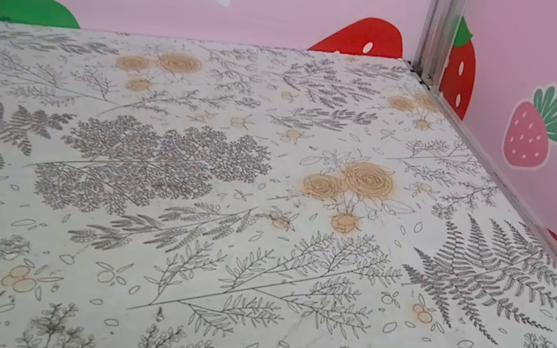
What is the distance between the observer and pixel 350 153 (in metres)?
0.395

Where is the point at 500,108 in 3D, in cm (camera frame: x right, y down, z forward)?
(24.2, -6.7, 47.9)

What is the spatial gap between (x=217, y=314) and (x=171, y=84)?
0.241 meters

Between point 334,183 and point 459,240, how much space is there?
102 mm

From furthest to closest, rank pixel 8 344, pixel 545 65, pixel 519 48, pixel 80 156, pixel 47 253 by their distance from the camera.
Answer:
pixel 519 48 → pixel 545 65 → pixel 80 156 → pixel 47 253 → pixel 8 344

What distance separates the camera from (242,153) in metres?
0.374

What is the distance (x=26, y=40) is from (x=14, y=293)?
283 millimetres

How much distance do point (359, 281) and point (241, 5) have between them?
14.36 inches

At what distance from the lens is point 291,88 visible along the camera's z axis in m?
0.467

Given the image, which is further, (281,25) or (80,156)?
(281,25)

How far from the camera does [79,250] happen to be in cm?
28.5

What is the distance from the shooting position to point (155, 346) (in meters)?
0.243

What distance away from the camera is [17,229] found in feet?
0.961

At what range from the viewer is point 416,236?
1.060ft

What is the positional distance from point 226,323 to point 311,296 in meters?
0.050

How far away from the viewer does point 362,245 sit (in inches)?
12.26

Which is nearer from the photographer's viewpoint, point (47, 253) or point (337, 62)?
point (47, 253)

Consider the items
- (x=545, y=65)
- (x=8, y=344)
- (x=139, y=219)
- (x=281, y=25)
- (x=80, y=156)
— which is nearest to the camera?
(x=8, y=344)

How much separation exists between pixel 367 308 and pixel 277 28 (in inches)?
15.04

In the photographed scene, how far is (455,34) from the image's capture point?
0.568 m

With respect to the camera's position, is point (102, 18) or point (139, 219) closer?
point (139, 219)

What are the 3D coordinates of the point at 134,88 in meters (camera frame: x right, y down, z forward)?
(-0.118, -0.067, 0.428)

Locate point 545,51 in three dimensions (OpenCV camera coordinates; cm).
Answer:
(25.5, -10.9, 41.3)
